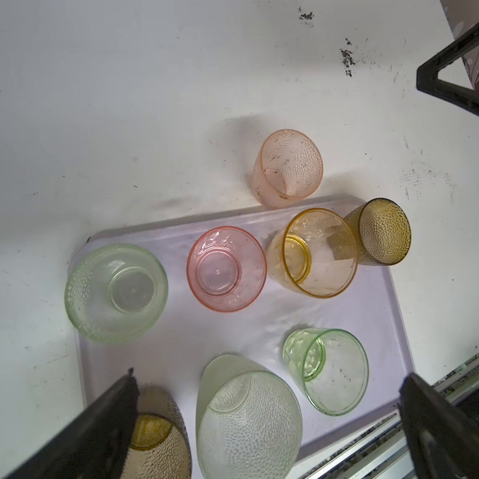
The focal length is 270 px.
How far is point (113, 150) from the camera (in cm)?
30.8
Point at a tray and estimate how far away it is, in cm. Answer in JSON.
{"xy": [193, 333], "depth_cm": 30.0}
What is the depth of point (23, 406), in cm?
24.7
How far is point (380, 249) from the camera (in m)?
0.30
